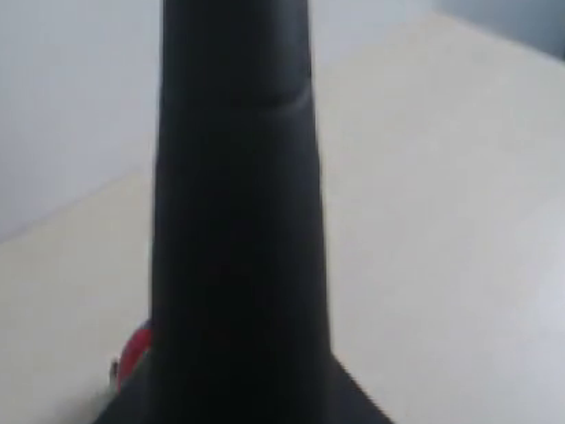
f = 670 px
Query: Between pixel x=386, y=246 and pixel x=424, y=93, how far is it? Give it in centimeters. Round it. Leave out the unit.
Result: 26
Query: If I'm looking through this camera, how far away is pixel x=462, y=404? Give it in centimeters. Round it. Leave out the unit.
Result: 50
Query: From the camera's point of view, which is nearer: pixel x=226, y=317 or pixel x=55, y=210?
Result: pixel x=226, y=317
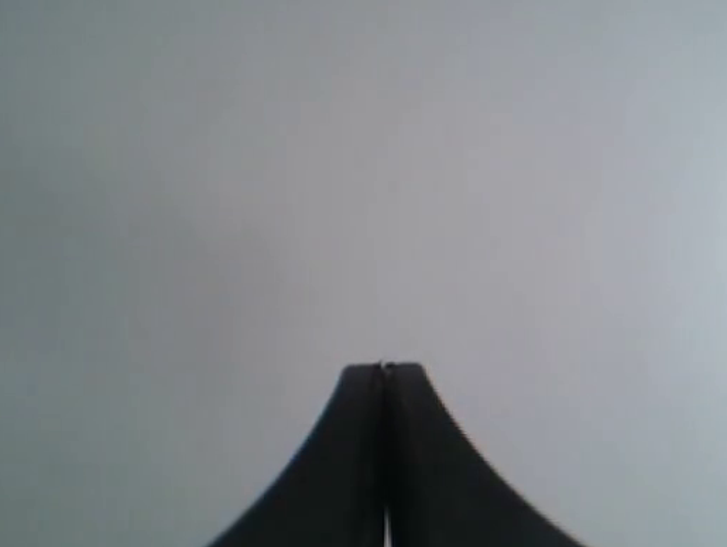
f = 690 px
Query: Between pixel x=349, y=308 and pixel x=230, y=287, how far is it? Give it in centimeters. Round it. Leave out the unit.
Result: 7
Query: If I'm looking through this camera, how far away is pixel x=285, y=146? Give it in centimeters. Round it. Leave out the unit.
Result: 40
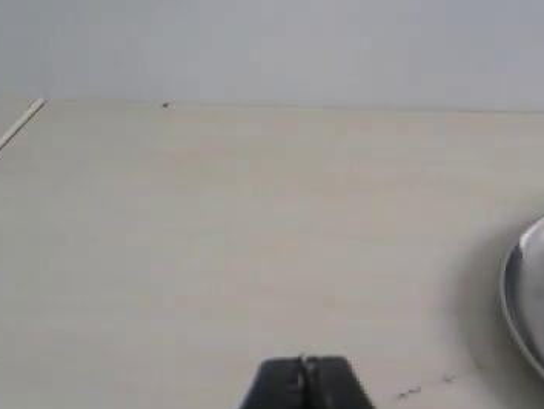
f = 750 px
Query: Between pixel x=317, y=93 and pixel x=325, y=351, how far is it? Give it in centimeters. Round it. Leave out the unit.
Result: 33
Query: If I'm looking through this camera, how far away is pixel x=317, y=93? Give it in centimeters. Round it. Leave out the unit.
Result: 72
